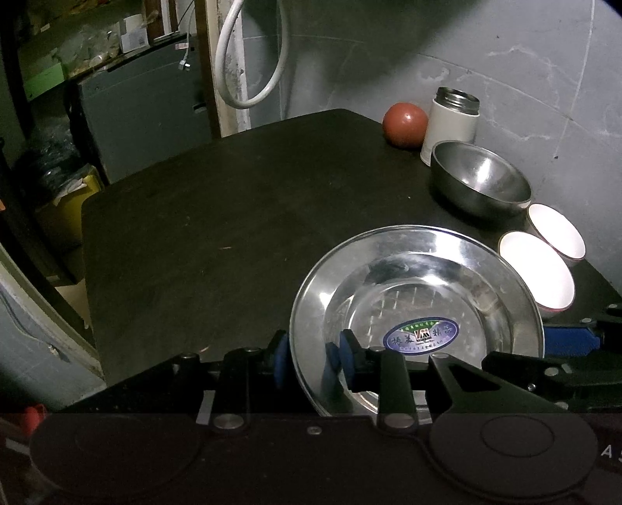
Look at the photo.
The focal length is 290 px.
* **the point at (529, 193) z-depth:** 25.1 cm
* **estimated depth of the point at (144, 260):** 23.7 cm
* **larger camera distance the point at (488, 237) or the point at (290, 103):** The point at (290, 103)
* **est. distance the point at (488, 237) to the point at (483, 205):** 4.5 cm
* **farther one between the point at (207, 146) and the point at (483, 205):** The point at (207, 146)
